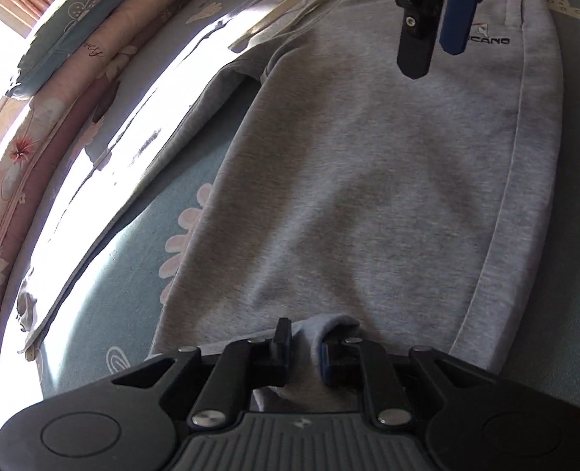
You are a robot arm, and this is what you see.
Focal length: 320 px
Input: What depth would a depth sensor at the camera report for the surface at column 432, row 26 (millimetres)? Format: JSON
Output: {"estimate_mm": 112}
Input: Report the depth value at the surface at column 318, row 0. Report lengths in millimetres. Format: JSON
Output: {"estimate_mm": 288}
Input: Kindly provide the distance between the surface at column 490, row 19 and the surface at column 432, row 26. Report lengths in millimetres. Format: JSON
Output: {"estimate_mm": 154}
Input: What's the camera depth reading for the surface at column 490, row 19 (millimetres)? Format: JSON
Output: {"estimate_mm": 181}
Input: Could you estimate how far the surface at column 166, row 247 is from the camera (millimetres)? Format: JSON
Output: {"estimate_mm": 261}
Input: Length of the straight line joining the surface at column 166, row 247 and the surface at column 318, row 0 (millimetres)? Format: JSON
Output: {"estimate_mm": 313}
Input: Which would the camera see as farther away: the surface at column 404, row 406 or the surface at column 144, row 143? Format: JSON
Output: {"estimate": "surface at column 144, row 143"}
